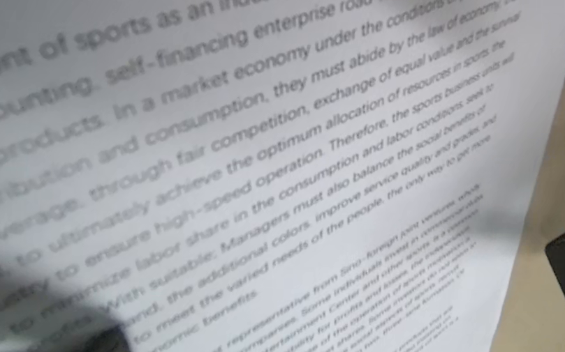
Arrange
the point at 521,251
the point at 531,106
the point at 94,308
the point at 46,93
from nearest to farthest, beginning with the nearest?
the point at 46,93 < the point at 94,308 < the point at 531,106 < the point at 521,251

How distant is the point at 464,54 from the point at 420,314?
0.343 feet

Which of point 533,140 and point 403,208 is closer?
point 403,208

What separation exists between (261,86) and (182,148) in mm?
17

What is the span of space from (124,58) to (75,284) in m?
0.04

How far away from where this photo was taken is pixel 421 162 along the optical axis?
0.416ft

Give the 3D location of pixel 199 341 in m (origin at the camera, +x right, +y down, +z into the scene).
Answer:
(-0.018, 0.034, 0.120)

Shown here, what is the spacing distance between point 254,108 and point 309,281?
5.7 centimetres

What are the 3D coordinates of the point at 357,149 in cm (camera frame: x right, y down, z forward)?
(1.8, -0.6, 11.0)

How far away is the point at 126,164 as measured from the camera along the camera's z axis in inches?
3.28

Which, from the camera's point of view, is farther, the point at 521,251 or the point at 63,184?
the point at 521,251

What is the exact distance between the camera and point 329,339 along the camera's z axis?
6.01 inches

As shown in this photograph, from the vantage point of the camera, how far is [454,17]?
3.99 inches

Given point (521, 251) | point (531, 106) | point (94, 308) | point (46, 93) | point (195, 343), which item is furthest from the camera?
point (521, 251)

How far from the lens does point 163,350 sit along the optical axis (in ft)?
0.38

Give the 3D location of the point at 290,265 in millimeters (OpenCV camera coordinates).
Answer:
(3, 20, 122)

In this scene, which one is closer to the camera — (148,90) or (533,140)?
(148,90)

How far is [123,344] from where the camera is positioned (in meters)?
0.10

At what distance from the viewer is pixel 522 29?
4.63 inches

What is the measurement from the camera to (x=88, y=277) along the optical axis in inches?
3.67

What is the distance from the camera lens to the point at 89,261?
9.1 centimetres

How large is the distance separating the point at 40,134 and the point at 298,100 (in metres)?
0.04

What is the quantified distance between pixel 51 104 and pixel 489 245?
0.539ft
